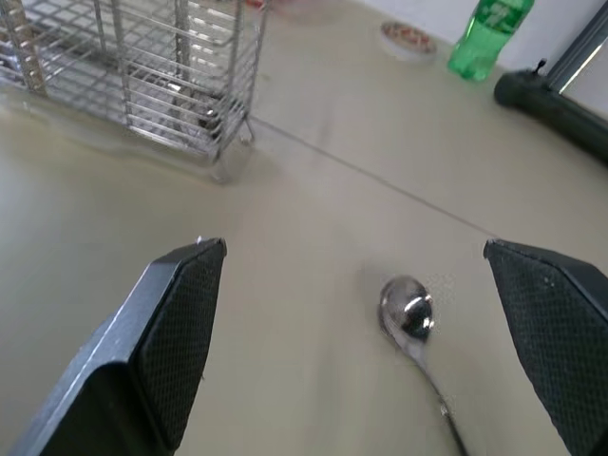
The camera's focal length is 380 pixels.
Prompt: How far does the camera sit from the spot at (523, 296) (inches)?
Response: 3.3 inches

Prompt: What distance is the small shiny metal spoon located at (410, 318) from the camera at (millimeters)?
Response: 254 millimeters

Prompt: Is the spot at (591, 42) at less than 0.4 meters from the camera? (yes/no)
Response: No

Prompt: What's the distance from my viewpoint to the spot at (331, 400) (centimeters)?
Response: 20.9 centimeters

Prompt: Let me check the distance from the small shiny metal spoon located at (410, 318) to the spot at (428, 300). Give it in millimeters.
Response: 23 millimeters

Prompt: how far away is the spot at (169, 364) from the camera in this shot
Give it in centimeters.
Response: 6.6 centimeters

